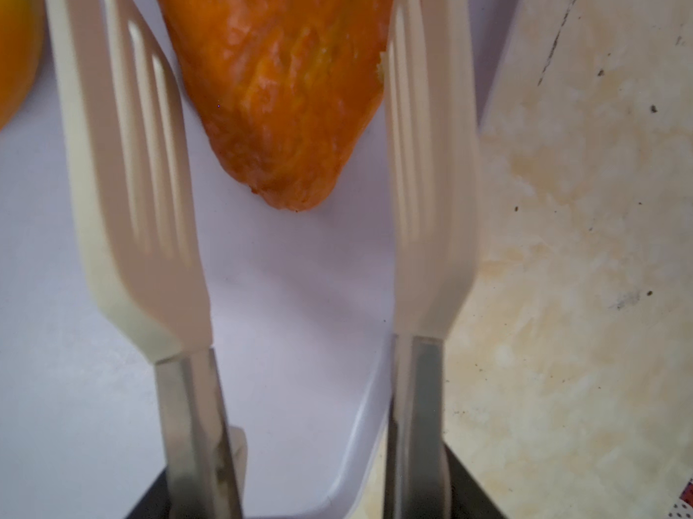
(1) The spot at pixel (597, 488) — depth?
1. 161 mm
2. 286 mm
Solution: 2
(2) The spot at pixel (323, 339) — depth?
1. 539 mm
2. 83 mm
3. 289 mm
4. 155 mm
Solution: 4
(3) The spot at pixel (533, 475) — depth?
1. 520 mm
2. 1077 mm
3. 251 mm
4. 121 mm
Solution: 3
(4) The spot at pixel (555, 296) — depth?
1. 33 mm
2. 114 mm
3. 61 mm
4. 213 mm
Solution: 4
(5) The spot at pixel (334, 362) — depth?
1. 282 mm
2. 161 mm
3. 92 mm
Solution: 2
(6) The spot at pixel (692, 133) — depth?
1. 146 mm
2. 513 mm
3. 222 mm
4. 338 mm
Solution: 3
